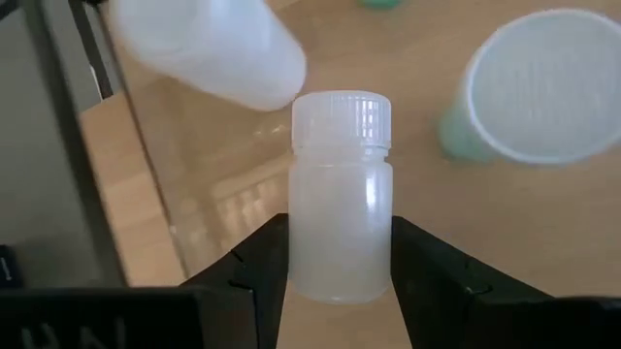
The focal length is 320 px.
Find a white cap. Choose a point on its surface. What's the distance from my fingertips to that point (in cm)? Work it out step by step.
Where the fingertips would meet: pixel (342, 232), depth ≈ 11.0 cm
White cap: pixel (342, 120), depth ≈ 8.8 cm
Forward = object depth − fingertip depth = 8.8 − 11.0 = -2.2 cm
Right of the fingertips ≈ -0.2 cm
Down from the fingertips ≈ -3.5 cm
Straight-line distance = √(forward² + right² + down²) = √((-2.2)² + (-0.2)² + (-3.5)²) = 4.1 cm
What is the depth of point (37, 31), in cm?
12.0
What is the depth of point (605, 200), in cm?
10.0
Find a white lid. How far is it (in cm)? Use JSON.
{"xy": [539, 87], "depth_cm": 5.3}
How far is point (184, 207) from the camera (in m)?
0.144
